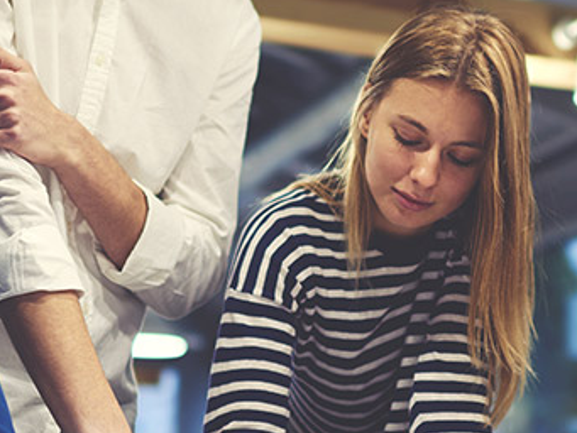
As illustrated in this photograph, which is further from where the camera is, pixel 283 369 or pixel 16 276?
pixel 283 369

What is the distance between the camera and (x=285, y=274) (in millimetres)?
1749

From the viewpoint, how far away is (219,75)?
1.92 metres

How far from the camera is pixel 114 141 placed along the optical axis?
181cm

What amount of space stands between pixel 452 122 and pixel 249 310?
0.37 m

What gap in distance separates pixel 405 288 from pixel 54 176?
0.49 metres

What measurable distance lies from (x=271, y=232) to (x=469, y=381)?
0.33m

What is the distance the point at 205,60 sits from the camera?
6.26ft

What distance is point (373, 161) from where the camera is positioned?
1.81 meters

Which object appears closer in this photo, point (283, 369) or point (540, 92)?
point (283, 369)

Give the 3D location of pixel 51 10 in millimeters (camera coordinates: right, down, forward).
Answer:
(-315, -275, 1787)

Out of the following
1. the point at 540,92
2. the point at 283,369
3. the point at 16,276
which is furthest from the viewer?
the point at 540,92

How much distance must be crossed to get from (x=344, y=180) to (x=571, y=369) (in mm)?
6403

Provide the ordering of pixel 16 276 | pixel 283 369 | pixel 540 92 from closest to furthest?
pixel 16 276 → pixel 283 369 → pixel 540 92

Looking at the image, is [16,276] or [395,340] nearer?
[16,276]

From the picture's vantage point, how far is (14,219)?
4.94 feet

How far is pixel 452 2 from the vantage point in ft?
6.58

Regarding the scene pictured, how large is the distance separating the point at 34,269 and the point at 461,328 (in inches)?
23.9

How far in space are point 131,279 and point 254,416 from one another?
0.77 feet

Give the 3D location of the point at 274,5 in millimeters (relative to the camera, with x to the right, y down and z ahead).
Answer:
(-47, -762, 4783)

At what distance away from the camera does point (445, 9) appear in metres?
1.93

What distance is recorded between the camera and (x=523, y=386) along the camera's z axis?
1855 mm

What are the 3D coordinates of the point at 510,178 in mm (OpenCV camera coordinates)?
(306, -53, 1806)
